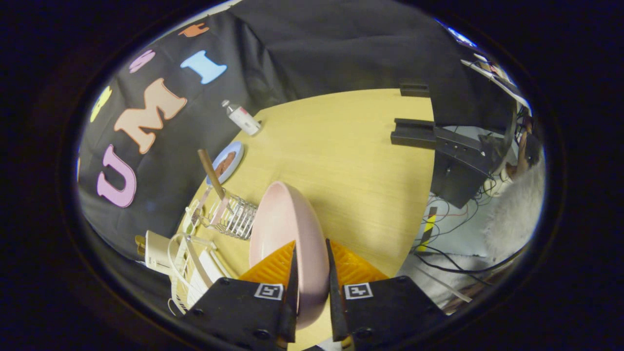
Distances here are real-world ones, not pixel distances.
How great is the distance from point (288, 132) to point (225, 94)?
638 mm

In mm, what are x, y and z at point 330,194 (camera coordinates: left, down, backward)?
(-23, 22, -246)

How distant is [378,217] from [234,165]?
44.2 cm

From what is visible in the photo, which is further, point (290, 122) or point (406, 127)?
point (290, 122)

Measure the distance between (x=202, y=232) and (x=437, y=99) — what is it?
3.396 ft

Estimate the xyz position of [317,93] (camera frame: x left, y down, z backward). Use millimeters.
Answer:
(-6, -741, -1002)

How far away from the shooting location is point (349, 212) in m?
0.21

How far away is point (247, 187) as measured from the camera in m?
0.37

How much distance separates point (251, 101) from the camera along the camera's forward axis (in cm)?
78.9

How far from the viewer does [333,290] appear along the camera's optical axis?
0.219 ft

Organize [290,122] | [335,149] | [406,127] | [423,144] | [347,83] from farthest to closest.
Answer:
[347,83], [290,122], [335,149], [406,127], [423,144]

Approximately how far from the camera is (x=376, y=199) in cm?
20.5

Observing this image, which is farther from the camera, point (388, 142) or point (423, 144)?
point (388, 142)

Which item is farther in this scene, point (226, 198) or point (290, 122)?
point (290, 122)

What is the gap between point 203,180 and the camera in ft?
2.37

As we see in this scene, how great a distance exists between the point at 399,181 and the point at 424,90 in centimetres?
29.0

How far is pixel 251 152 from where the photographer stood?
48.0 centimetres

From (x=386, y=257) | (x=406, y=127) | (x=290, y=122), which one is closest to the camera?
(x=386, y=257)

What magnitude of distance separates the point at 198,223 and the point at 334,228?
0.47 m

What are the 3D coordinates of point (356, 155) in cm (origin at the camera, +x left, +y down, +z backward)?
(-6.9, -5.3, -26.7)

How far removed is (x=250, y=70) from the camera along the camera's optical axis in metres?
0.70

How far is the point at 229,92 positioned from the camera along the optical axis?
0.67 metres

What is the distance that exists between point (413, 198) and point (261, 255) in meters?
0.25
